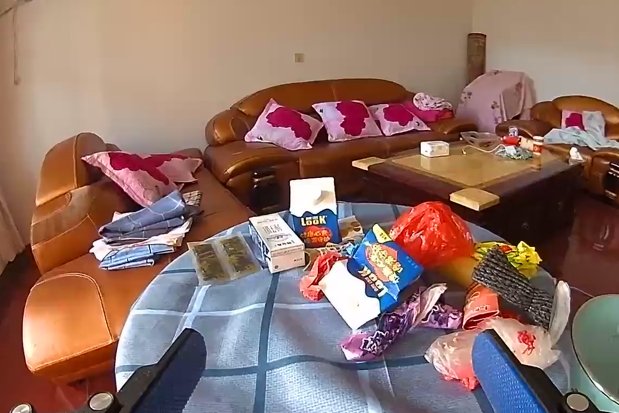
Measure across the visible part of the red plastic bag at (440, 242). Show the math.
Actual span ≈ 9.3 cm
Opposite edges: (408, 210), (458, 260)
Span in pixels = √((458 - 408)² + (260 - 210)²) = 71 px
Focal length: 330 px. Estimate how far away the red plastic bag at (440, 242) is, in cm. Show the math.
Distance = focal length · actual span / span in pixels = 330 · 9.3 / 71 = 43.2 cm
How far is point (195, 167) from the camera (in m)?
2.118
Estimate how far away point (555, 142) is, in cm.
239.9
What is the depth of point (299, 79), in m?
2.824
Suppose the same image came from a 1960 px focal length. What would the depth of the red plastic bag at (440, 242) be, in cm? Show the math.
Distance = focal length · actual span / span in pixels = 1960 · 9.3 / 71 = 256.7 cm
